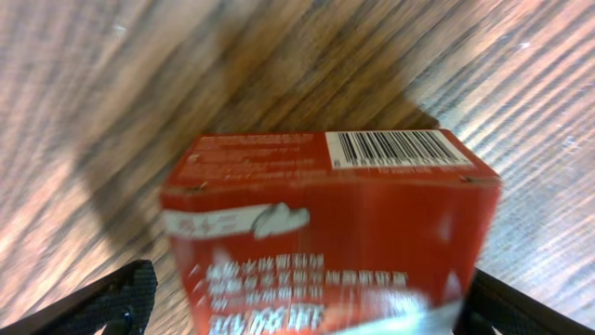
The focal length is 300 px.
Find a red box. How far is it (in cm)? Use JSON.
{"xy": [327, 223], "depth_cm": 6.2}
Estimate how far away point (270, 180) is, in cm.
6.1
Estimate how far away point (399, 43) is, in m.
0.077
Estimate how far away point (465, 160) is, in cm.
6.4
